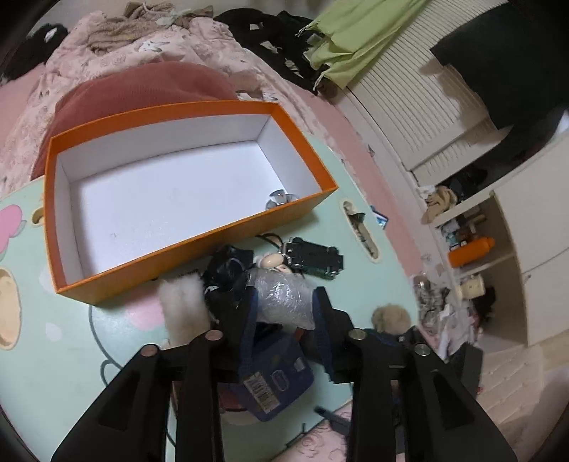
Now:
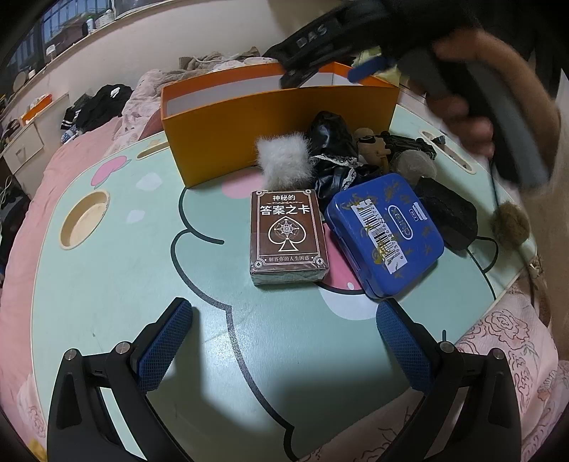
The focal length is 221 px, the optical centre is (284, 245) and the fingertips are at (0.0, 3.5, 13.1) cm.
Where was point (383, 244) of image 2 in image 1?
[263, 400]
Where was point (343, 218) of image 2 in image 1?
[236, 391]
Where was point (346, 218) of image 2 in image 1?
[238, 391]
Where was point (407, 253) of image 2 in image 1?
[280, 399]
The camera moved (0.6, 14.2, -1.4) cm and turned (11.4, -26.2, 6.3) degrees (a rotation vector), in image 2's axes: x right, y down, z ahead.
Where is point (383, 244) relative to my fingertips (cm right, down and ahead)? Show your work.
In image 1: (263, 400)
Lens distortion: too large to triangulate
Estimated depth ≈ 11.3 cm
Right of the camera ≈ 5.4 cm
Down from the camera ≈ -0.1 cm
Offset = (right, down, depth) - fingertips = (5.4, -0.1, 11.3) - (0.0, 3.5, 13.1) = (5.4, -3.6, -1.8) cm
Between the fingers? no
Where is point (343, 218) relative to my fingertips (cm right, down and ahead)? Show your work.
In image 1: (236, 391)
Lens distortion: too large to triangulate
Estimated depth ≈ 11.6 cm
Right of the camera = (x - centre x) · depth / focal length = (343 - 284) · 11.6 / 221 = 3.1 cm
Down from the camera = (y - centre y) · depth / focal length = (218 - 245) · 11.6 / 221 = -1.4 cm
Offset = (right, down, depth) - fingertips = (3.1, -1.4, 11.6) - (0.0, 3.5, 13.1) = (3.1, -4.9, -1.5) cm
Between the fingers? no
